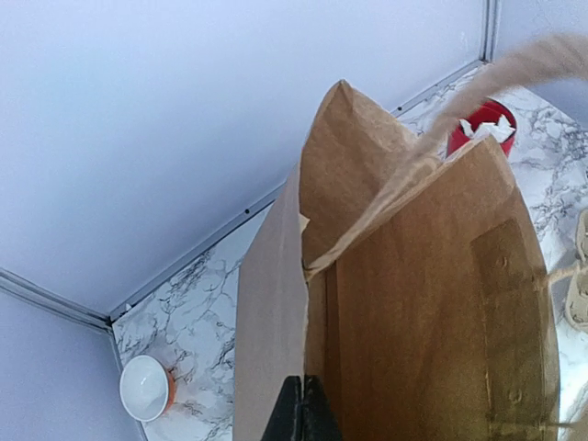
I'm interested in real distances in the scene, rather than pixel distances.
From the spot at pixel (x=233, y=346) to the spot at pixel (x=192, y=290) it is 14.6 cm.
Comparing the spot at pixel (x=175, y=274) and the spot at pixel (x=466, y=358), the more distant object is the spot at pixel (x=175, y=274).
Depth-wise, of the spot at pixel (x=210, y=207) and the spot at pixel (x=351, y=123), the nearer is the spot at pixel (x=351, y=123).
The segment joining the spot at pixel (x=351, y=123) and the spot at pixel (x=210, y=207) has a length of 47.1 cm.
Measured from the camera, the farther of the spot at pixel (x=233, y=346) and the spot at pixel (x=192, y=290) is the spot at pixel (x=192, y=290).
